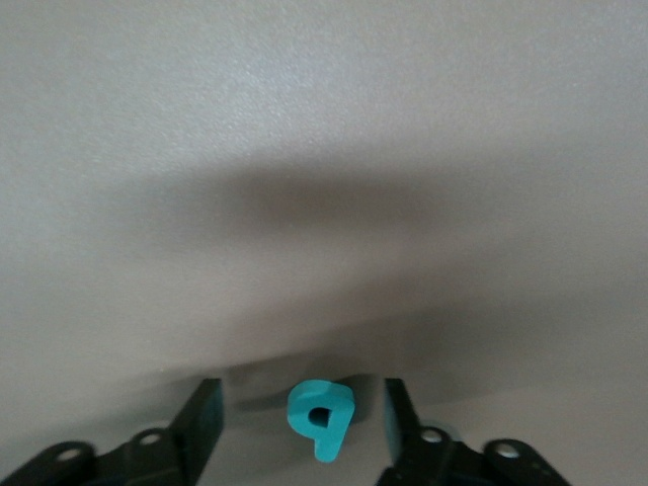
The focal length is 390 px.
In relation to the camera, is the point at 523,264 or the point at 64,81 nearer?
the point at 64,81

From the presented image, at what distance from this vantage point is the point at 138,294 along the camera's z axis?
146 millimetres

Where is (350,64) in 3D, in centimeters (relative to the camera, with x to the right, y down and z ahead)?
(0.8, -6.2, 13.1)

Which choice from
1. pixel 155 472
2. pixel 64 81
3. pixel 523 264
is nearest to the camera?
pixel 155 472

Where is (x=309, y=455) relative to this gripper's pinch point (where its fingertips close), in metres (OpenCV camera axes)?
(0.003, 0.027, 0.003)

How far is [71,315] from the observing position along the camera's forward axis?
14.7 cm

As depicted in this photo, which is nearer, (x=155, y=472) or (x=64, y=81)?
(x=155, y=472)

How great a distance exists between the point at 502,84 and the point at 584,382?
0.127 meters

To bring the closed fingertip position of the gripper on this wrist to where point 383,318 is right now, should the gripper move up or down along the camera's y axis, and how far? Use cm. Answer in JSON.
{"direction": "up", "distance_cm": 3.4}

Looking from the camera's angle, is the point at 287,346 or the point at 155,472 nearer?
the point at 155,472

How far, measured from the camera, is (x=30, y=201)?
137 millimetres

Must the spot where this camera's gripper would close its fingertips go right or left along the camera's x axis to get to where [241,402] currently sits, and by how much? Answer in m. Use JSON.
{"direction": "left", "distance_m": 0.025}

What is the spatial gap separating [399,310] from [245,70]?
103 mm

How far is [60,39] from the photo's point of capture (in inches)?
4.93

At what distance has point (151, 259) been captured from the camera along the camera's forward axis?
14.4 cm

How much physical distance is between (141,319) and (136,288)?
0.042ft

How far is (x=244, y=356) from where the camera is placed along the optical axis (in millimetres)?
155

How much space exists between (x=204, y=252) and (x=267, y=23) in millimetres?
81

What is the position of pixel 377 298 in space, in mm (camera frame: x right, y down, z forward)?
(19, 20, 152)

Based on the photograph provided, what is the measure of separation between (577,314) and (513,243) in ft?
0.139

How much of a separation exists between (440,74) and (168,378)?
15.3cm

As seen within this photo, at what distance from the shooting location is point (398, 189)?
14.2 centimetres

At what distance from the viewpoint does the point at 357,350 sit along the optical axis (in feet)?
0.514

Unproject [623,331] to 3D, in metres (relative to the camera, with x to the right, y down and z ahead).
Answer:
(0.122, 0.035, 0.160)

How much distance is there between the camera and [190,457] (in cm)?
12.3

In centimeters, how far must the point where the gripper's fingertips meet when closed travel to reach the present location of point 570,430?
11.9

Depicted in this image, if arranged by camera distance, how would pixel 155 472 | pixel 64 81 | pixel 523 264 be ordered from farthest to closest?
pixel 523 264
pixel 64 81
pixel 155 472
